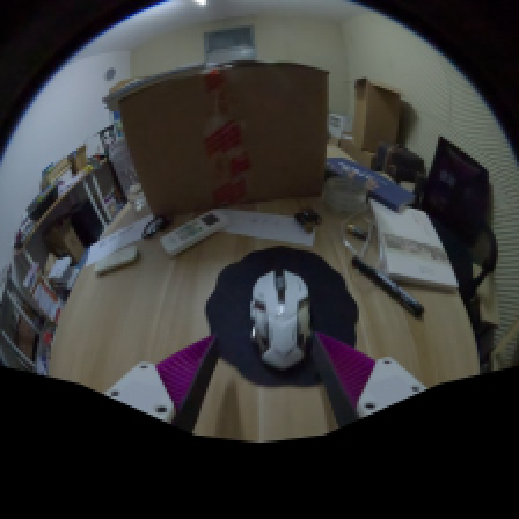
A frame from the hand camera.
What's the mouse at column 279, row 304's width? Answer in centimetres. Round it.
I'd put it at 6 centimeters.

